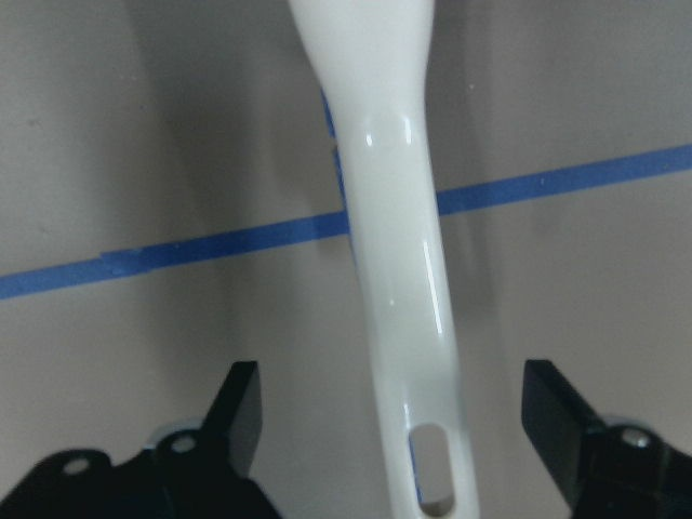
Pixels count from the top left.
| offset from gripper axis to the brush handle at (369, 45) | left by 0.008 m / up by 0.095 m |
